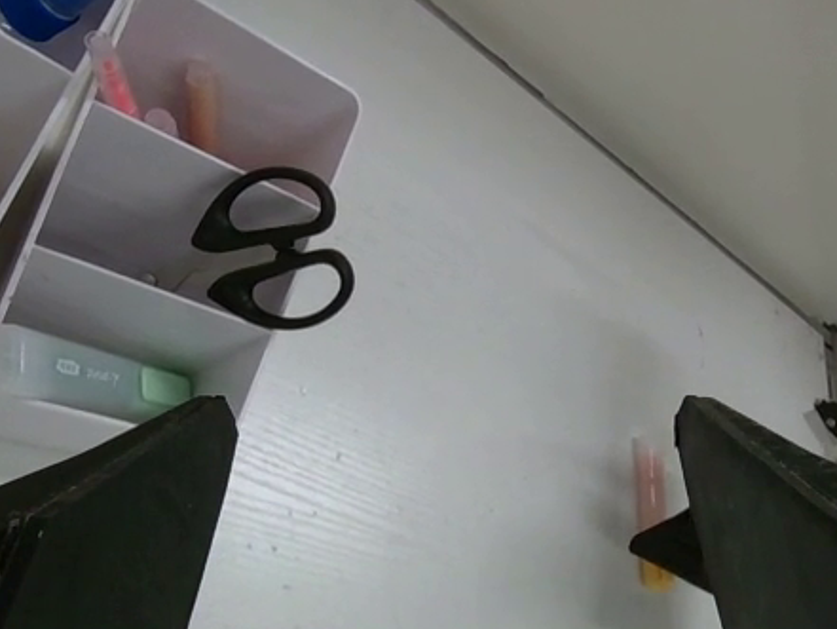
Test item: indicate whether the white organizer at (130, 194) is located left or right of the gripper.

left

Before grasping the blue-capped bottle at (42, 0), should you move the gripper right? True or false?

false

Is the blue-capped bottle at (42, 0) beyond where the jaws end up after a 0.11 meters advance along their pointing direction? True or false?

true

how far forward along the approach axis is the white organizer at (130, 194) relative to the finger tips
(Unit: m) Number only.

0.151

